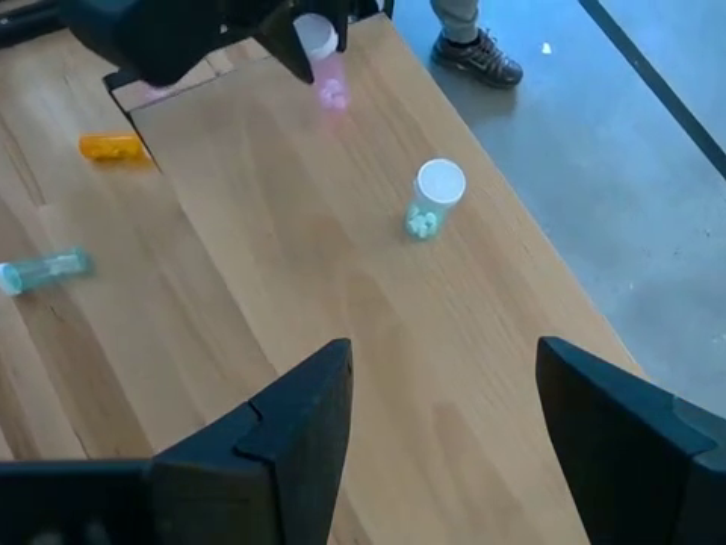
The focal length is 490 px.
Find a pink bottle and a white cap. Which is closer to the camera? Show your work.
Pink bottle: at (313, 28), depth ≈ 32.6 cm
White cap: at (442, 180), depth ≈ 26.5 cm
Comparison: 26.5 < 32.6
Closer: white cap
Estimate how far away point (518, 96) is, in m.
1.593
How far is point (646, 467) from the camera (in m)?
0.068
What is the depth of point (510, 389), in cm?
29.8
